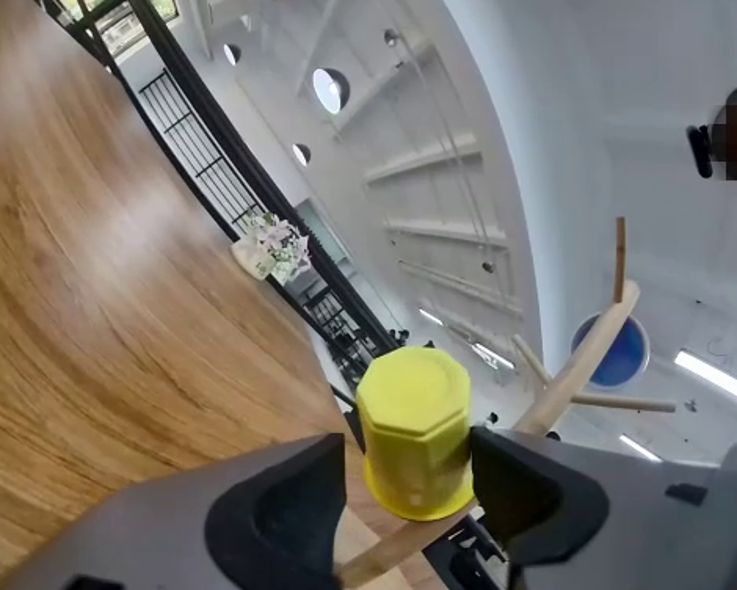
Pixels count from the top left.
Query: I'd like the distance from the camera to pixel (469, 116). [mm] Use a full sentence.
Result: In camera coordinates, pixel (469, 116) has a depth of 1162 millimeters.
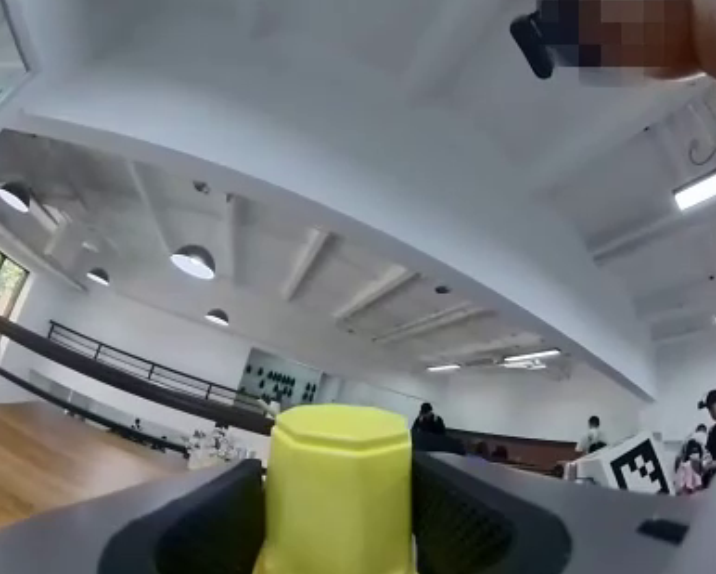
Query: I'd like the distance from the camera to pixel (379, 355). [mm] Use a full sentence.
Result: In camera coordinates, pixel (379, 355) has a depth of 7887 millimeters.
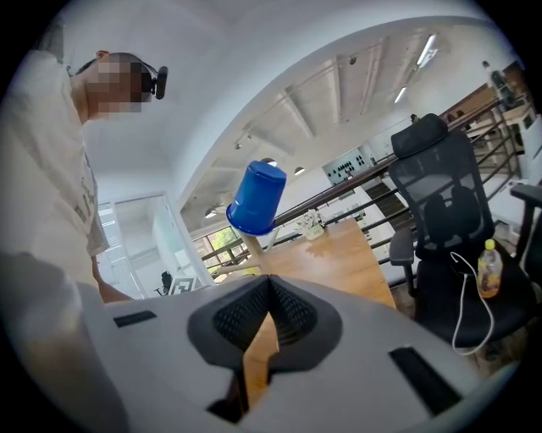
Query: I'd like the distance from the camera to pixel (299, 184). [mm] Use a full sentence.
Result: In camera coordinates, pixel (299, 184) has a depth of 6987 millimeters.
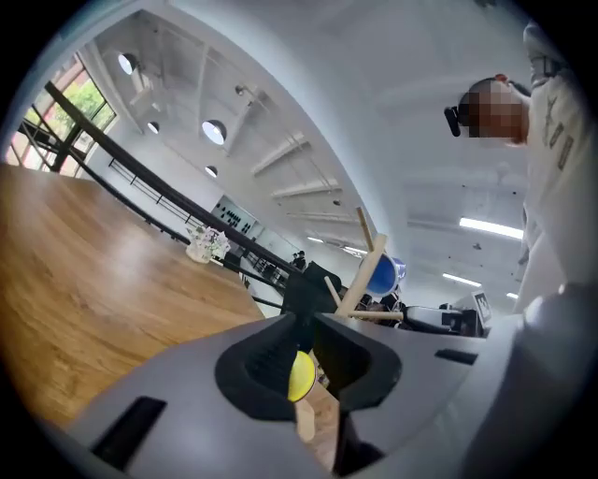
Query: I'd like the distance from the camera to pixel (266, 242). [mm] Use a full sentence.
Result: In camera coordinates, pixel (266, 242) has a depth of 6957 millimeters.
